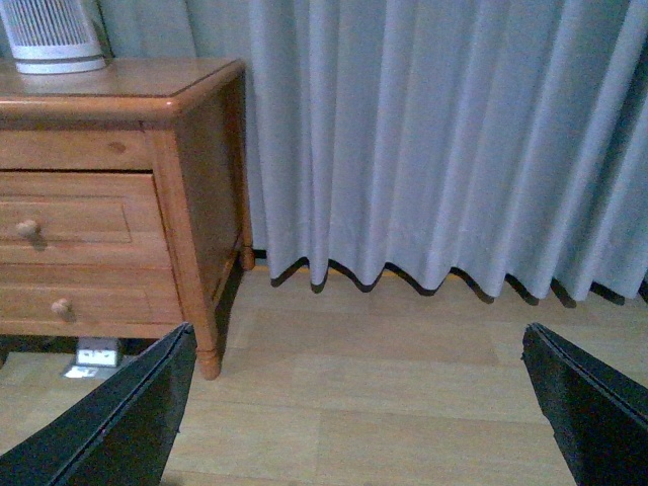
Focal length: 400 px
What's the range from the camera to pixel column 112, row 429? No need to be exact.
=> About 7 centimetres.
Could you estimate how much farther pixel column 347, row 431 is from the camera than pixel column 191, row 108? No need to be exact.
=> Depth difference is 15 centimetres.
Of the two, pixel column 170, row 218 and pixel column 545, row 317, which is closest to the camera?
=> Pixel column 170, row 218 is the nearer one.
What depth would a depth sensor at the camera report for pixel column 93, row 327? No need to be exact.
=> Roughly 64 centimetres from the viewpoint.
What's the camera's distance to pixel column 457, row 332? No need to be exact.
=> 88 centimetres or so.
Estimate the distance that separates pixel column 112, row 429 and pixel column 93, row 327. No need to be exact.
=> 66 centimetres
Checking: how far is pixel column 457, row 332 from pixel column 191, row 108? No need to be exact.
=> About 69 centimetres apart.
